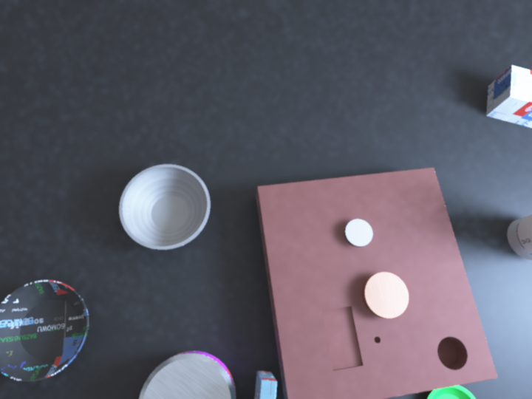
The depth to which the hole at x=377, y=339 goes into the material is 0.4 cm.
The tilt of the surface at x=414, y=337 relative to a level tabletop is 0 degrees.
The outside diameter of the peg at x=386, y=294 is 4.3 cm.
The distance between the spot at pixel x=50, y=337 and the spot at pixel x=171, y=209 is 16.7 cm.
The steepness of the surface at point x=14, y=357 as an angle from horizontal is 45 degrees.
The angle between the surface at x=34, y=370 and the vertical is 41 degrees.
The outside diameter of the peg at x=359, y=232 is 2.8 cm.
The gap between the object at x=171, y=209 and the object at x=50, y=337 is 6.9 cm.
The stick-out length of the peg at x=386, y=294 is 1.0 cm.
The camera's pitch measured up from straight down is 19 degrees.
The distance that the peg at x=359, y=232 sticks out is 0.8 cm.
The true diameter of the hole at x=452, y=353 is 3.0 cm.
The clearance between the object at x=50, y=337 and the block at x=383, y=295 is 17.3 cm.
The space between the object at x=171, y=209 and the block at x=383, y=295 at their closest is 5.1 cm.
